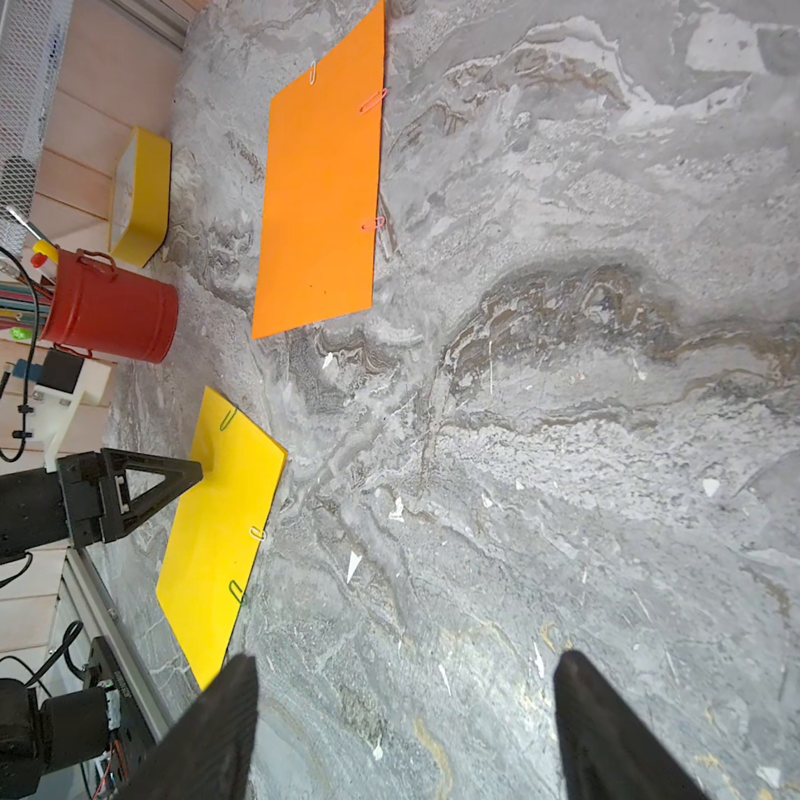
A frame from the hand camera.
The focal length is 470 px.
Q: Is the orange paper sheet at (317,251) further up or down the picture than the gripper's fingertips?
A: Up
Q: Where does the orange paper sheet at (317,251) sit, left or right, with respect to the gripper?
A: Left
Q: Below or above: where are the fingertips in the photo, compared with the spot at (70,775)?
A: Above
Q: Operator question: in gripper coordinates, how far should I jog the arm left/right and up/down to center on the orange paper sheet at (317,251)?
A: Left by 7.4 centimetres / up by 3.0 centimetres
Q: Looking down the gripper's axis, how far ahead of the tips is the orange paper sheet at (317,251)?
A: Approx. 31.3 centimetres
